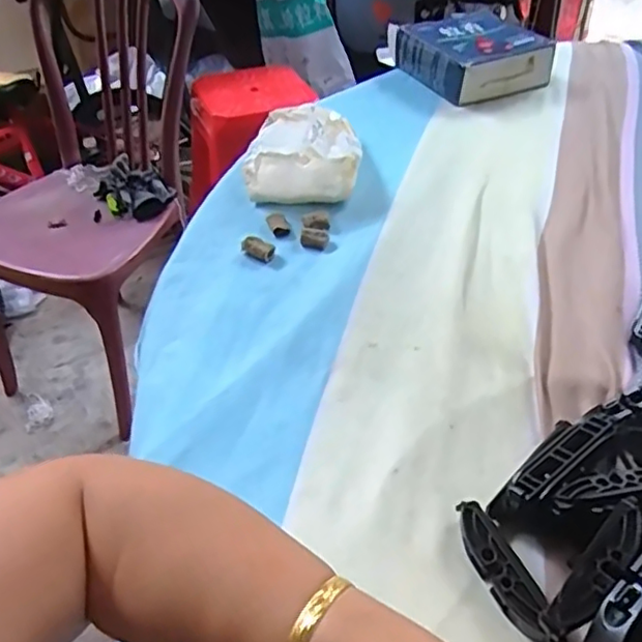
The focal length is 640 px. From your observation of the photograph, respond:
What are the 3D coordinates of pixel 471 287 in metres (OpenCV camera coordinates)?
(0.120, -0.027, 0.507)

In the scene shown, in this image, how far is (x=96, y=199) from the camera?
1.423 meters

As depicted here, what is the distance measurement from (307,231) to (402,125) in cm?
24.4

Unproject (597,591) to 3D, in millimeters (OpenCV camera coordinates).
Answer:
(127, 124, 293)

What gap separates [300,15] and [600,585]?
2279 millimetres

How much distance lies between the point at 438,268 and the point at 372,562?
265 mm

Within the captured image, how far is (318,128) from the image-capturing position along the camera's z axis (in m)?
0.634

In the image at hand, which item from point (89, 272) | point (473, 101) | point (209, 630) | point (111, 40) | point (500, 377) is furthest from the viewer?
point (111, 40)

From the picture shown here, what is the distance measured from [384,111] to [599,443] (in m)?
0.520

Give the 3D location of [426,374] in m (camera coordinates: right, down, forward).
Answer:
(0.072, 0.037, 0.436)

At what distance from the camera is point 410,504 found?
1.187ft

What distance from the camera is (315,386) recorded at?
17.13 inches

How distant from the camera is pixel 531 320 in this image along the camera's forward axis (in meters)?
0.476

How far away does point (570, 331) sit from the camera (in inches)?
18.18

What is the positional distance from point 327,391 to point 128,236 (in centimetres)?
100.1

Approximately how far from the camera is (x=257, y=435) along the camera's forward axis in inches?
15.93

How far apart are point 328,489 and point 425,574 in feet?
0.232

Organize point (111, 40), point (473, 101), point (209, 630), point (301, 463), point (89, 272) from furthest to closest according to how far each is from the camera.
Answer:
point (111, 40)
point (89, 272)
point (473, 101)
point (301, 463)
point (209, 630)

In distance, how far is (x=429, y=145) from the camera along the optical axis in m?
0.686

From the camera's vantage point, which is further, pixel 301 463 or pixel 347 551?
pixel 301 463

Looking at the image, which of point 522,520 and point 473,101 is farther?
point 473,101

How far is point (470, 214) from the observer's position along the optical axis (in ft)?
1.914
